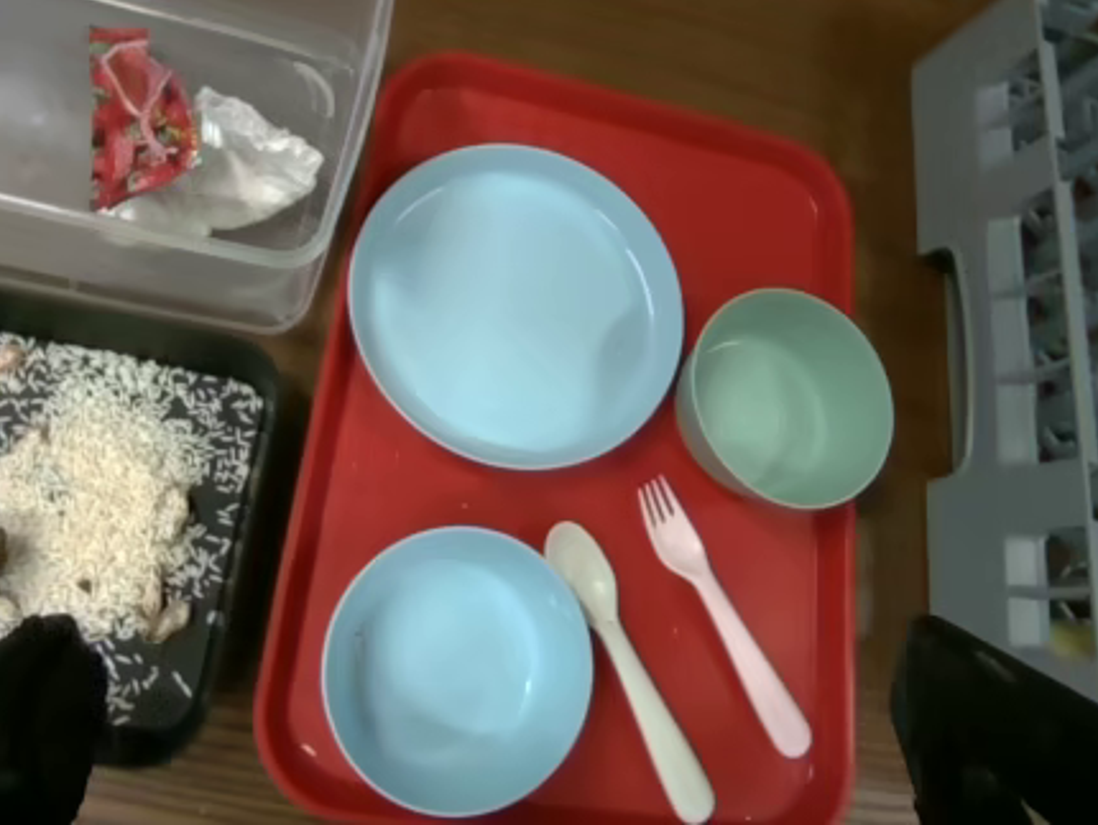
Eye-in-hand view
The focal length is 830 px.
If you faced the camera, which of your ears, right or left, would be farther from the red wrapper? left
Which half of the photo could you skip when looking for the red wrapper, left or right? right
With pixel columns counted from the left edge, is the centre column minus the red serving tray at pixel (820, 621)'s column positive or negative? negative
